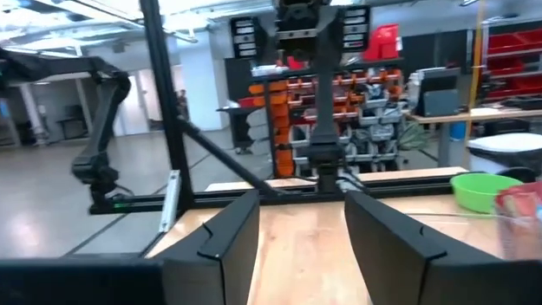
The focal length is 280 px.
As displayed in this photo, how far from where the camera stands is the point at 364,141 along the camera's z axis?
7.304ft

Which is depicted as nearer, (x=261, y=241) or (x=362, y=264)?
(x=362, y=264)

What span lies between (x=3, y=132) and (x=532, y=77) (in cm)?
836.3

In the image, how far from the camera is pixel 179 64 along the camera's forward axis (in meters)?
5.335

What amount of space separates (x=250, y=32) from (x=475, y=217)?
526mm

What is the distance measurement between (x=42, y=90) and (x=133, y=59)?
5.835ft

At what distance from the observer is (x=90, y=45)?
513.2 centimetres

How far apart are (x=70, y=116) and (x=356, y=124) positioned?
5.447 meters

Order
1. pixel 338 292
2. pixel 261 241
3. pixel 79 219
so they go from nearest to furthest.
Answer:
pixel 338 292 < pixel 261 241 < pixel 79 219

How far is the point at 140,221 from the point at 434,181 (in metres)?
2.618

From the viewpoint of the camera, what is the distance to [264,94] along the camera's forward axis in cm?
259.4

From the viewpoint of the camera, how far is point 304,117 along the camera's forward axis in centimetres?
231.0

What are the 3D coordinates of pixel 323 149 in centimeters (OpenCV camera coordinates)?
(12.2, -0.7, 63.9)

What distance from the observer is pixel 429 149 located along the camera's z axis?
358.4 centimetres

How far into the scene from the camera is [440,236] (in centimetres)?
6.7

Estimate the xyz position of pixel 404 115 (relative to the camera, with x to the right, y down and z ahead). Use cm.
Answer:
(106.6, -29.4, 220.0)

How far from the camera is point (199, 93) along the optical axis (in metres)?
5.383

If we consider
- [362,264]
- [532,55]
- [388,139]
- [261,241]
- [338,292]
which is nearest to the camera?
[362,264]

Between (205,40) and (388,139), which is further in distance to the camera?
(205,40)

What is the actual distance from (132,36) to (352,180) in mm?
5501

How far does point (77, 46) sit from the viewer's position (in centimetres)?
493.5

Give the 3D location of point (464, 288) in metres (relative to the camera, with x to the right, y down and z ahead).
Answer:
(0.034, 0.024, 0.047)
